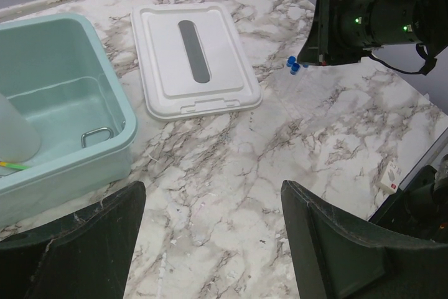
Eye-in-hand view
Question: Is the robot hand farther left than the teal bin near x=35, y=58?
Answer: No

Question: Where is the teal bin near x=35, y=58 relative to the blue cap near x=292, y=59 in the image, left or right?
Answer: Left

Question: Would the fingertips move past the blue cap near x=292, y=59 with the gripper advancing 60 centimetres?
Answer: Yes

